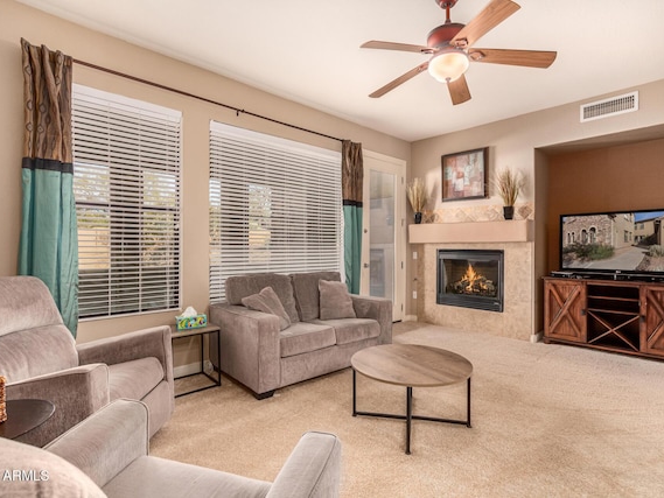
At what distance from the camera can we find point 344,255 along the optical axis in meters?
4.51

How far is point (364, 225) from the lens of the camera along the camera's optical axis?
192 inches

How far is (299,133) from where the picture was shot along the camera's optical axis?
13.4 feet

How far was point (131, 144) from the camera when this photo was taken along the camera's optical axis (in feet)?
9.56

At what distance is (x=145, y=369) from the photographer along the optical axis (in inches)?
82.2

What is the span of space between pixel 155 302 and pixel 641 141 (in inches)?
216

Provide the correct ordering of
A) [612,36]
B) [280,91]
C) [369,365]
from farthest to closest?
[280,91], [612,36], [369,365]

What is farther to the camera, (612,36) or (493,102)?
(493,102)

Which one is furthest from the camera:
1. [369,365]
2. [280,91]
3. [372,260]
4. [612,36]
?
[372,260]

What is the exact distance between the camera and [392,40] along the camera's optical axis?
2849mm

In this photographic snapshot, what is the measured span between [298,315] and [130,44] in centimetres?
274

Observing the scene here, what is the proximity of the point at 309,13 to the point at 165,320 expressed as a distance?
2.70 m

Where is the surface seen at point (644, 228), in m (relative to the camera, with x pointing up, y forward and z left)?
(0.22, 3.68, -3.32)

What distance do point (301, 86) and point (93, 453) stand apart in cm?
353

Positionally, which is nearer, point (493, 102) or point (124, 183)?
point (124, 183)

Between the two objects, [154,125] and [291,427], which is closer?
[291,427]

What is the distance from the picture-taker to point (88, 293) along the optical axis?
271 centimetres

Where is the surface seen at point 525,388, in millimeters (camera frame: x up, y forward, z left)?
(-1152, 2870, -1594)

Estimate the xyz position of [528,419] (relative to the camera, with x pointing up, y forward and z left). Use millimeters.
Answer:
(-1151, 2357, -1325)

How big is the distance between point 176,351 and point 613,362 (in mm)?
4267

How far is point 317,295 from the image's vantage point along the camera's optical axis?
3.72 meters

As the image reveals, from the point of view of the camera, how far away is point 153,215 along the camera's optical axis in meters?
3.02

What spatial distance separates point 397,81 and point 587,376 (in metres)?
3.08
